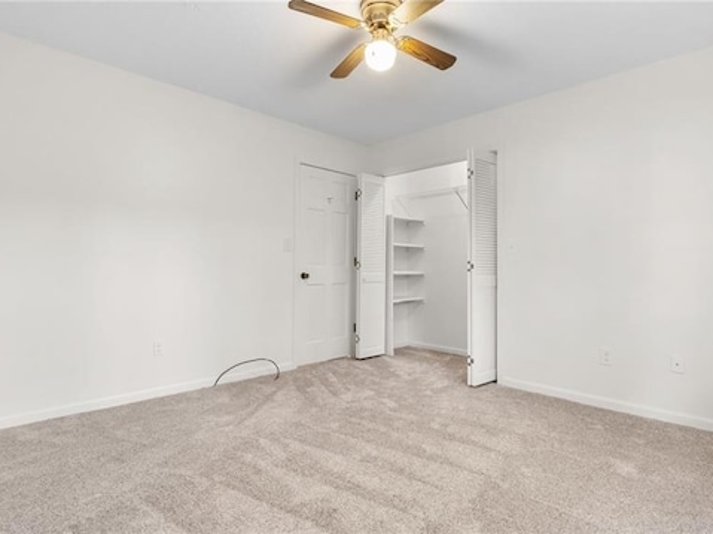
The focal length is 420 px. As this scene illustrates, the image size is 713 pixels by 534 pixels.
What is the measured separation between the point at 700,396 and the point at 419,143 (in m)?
3.11

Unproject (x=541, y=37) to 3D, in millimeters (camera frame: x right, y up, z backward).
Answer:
(1126, 1395, -2528)

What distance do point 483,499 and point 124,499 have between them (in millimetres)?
1500

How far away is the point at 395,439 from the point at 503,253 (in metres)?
1.94

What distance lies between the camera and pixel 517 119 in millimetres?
3521

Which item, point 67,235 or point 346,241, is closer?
point 67,235

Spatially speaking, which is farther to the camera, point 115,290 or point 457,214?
point 457,214

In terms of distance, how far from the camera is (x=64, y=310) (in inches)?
110

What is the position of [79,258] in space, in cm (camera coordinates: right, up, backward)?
(-186, 6, -287)

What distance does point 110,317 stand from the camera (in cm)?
300

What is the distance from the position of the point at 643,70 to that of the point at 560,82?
0.53 meters

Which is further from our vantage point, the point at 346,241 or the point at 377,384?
the point at 346,241

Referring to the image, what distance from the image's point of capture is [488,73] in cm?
299

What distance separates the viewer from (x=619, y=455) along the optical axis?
2166mm

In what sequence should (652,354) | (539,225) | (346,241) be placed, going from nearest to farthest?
(652,354), (539,225), (346,241)

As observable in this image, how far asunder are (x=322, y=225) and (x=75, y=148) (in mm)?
2227

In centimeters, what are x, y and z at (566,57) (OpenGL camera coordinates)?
(139, 139, -275)

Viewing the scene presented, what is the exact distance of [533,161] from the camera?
3424 mm

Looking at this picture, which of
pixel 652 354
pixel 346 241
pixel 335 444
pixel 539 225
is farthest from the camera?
pixel 346 241

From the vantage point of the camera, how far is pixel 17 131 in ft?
8.71

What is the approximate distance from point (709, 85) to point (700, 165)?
501mm

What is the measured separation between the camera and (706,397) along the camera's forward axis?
257 cm

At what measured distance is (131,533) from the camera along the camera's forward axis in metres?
1.54
